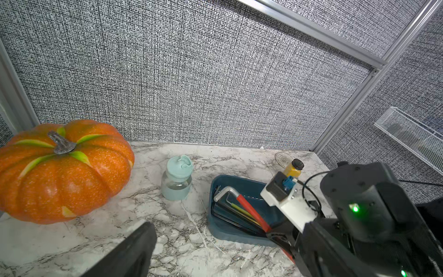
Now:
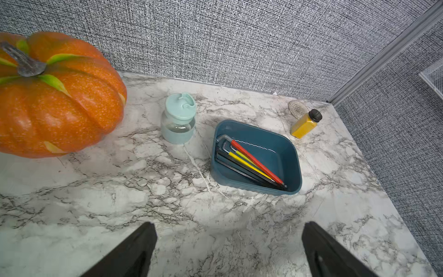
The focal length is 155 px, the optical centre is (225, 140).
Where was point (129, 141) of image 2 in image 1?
[131, 202]
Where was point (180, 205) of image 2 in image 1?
[177, 264]
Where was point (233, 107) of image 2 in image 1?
[225, 162]
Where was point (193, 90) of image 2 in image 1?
[190, 151]
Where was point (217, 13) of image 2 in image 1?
[208, 95]
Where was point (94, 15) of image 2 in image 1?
[115, 103]
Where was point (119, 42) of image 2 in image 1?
[131, 119]
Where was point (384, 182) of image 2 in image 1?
hidden
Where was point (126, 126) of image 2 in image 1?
[130, 187]
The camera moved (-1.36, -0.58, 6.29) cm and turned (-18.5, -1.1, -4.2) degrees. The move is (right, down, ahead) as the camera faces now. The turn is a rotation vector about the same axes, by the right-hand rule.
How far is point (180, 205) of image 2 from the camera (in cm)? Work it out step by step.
Match in image 1: (177, 264)
Lens distortion: small, but non-square pixels can throw off triangulation
Estimated depth: about 33.1 cm
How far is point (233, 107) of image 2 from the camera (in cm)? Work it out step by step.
Match in image 1: (225, 162)
Lens distortion: small
Corrected for the turn = (225, 162) rotated by (18.5, 1.1, 4.2) degrees = (228, 112)
Shift in x = 228 - 233 = -5 px, too small to triangulate
Estimated depth: about 53.0 cm
